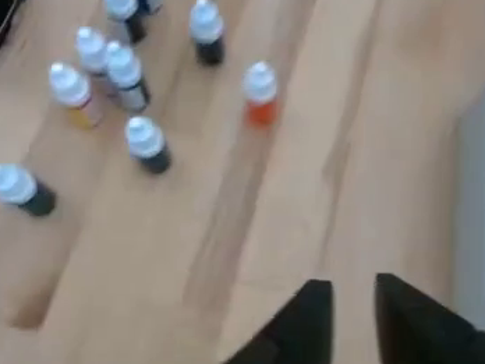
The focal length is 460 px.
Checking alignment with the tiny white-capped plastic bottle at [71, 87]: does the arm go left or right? left
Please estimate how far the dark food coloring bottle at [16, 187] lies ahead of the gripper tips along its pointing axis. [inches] approx. 4.7 inches
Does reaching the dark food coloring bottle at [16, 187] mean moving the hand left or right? left
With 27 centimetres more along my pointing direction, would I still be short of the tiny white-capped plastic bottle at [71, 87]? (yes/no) no
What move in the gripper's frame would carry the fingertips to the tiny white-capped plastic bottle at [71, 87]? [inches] left by 5.5 inches / up by 1.3 inches / forward by 6.1 inches
